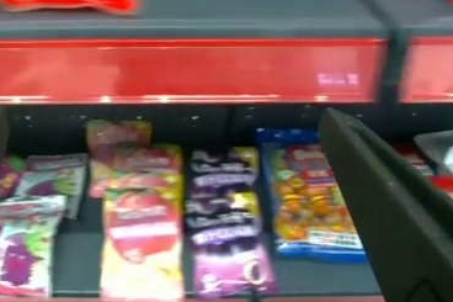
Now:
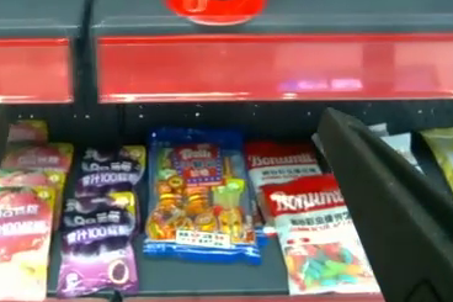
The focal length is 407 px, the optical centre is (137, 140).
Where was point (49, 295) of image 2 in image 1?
[188, 296]
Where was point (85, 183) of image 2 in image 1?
[200, 183]
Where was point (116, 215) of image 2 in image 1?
[238, 215]
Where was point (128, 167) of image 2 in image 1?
[240, 167]
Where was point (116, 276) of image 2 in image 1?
[253, 277]
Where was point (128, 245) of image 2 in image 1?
[259, 246]
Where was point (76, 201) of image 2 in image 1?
[196, 202]
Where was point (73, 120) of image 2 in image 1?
[181, 121]
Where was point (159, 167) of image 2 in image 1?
[275, 167]
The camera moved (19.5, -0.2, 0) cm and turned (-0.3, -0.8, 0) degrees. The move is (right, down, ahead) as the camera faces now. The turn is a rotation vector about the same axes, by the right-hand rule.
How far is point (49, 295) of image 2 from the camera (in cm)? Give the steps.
In image 1: (188, 296)
Lens distortion: small
Corrected for the turn = (188, 296) rotated by (0.3, 0.8, 0) degrees = (194, 294)
Disparity in x = 194 − 49 = 145 px
Pixels from centre = 194 − 137 = 57 px
Depth = (focal length × move right − pixels from centre × move ahead) / disparity = (407 × 19.5 − 57 × 0) / 145 = (7936.5 − 0) / 145 = 7936.5 / 145 = 54.7 cm
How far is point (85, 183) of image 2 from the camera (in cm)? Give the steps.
In image 1: (200, 183)
Lens distortion: small
Corrected for the turn = (200, 183) rotated by (0.3, 0.8, 0) degrees = (206, 181)
Disparity in x = 206 − 85 = 121 px
Pixels from centre = 206 − 137 = 69 px
Depth = (focal length × move right − pixels from centre × move ahead) / disparity = (407 × 19.5 − 69 × 0) / 121 = (7936.5 − 0) / 121 = 7936.5 / 121 = 65.6 cm
